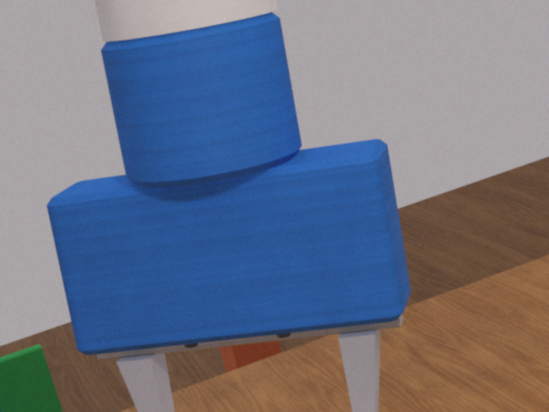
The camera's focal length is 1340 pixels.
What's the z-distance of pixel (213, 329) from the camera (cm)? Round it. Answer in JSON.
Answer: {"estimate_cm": 47}
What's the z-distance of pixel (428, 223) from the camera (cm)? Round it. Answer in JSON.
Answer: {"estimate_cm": 470}
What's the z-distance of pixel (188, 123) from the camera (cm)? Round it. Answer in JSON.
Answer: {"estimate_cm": 44}
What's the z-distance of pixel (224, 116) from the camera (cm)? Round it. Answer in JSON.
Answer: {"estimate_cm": 44}
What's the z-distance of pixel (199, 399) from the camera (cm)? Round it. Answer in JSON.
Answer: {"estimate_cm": 116}
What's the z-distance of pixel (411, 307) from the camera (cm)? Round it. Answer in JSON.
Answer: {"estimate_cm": 124}
